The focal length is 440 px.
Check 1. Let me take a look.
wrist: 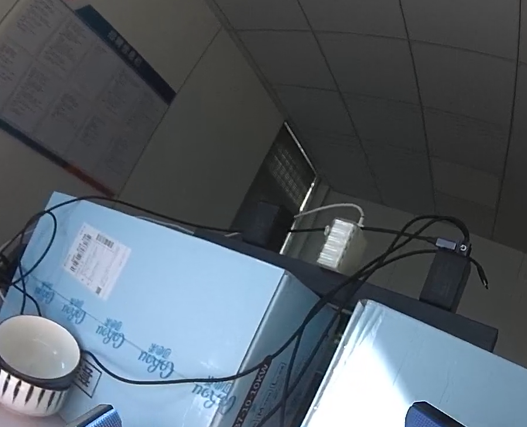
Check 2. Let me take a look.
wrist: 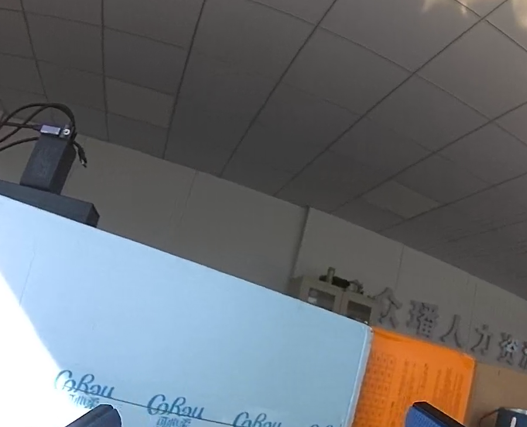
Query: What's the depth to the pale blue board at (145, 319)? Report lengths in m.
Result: 0.36 meters
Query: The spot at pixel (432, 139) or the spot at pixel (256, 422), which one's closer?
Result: the spot at pixel (256, 422)
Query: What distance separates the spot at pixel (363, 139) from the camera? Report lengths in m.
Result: 3.07 meters
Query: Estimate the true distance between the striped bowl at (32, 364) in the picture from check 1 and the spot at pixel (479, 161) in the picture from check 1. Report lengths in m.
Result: 3.08 meters
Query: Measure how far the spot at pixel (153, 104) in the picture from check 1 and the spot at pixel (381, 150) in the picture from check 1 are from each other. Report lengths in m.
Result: 1.88 meters
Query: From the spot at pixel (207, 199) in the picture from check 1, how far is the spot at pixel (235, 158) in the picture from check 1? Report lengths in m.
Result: 0.40 meters
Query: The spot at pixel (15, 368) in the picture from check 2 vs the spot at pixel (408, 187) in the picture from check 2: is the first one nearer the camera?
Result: yes
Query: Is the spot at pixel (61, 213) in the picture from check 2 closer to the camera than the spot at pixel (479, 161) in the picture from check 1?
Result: yes
